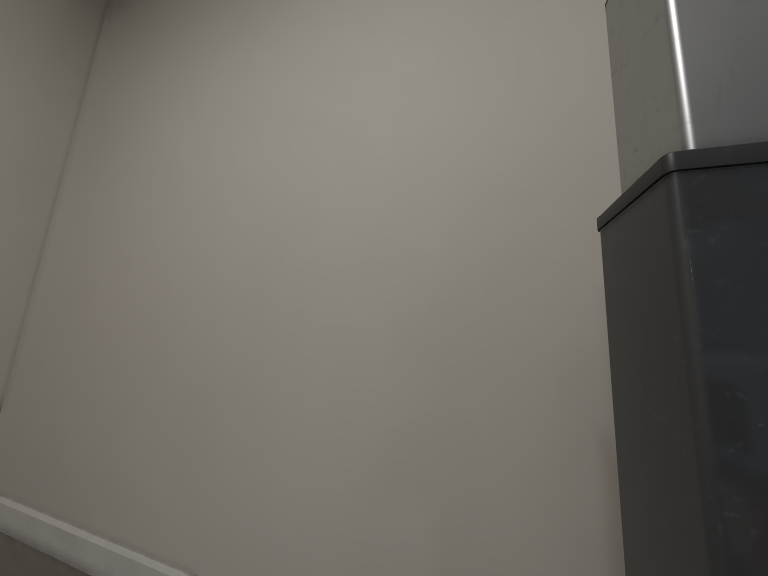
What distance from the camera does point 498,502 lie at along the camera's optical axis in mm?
605

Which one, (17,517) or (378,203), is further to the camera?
(17,517)

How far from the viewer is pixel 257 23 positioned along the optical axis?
44.01 inches

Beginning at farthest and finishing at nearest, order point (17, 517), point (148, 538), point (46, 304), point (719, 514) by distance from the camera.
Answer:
1. point (46, 304)
2. point (17, 517)
3. point (148, 538)
4. point (719, 514)

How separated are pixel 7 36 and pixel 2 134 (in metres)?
0.421

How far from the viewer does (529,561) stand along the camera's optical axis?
572 mm

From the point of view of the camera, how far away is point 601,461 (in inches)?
22.25

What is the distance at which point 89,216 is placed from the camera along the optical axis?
122.8 cm

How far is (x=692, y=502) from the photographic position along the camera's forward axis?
175mm

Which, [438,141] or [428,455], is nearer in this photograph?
[428,455]

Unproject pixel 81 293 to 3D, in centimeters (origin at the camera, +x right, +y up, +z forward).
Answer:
(-124.3, -2.3, 115.1)

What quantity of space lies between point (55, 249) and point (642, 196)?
1.982 meters

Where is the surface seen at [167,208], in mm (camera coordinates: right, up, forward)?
(-839, 308, 1085)

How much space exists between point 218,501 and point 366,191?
99.4 centimetres

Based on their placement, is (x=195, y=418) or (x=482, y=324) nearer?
(x=482, y=324)

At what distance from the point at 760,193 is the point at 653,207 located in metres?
0.050

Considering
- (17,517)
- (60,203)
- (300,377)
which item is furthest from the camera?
(60,203)

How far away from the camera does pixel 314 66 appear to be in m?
0.986

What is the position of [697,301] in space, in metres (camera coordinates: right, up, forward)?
(0.202, -0.009, 0.181)

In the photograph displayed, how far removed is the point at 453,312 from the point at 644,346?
47.8 cm

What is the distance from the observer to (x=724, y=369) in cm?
17.1

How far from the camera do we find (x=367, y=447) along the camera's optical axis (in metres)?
0.706

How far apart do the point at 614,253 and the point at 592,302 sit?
422 mm
